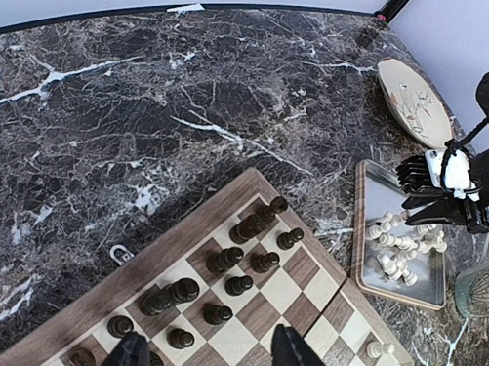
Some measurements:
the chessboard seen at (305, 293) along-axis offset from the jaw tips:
14.1 cm
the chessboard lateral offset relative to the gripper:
right: 8.7 cm
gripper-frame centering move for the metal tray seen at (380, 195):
right: 22.6 cm / down: 10.7 cm
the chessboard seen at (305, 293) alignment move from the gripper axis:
right: 8.7 cm / down: 12.5 cm
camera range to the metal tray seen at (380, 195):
39.5 cm
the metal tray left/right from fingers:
right: 22.6 cm
